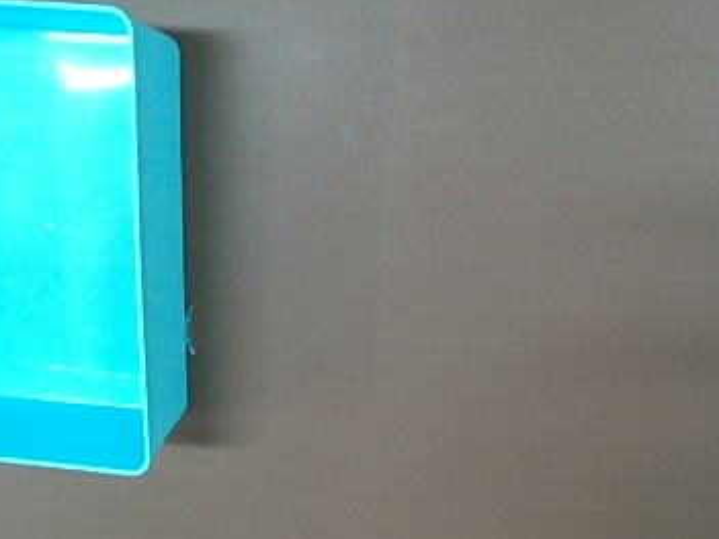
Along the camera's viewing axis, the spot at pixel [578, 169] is 595 millimeters out.
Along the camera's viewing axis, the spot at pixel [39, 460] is 598 millimeters out.
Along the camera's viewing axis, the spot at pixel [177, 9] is 624 millimeters out.
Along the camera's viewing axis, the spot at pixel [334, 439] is 667 millimeters out.
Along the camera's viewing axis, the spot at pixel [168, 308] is 629 millimeters out.
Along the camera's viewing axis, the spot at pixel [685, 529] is 632 millimeters out.
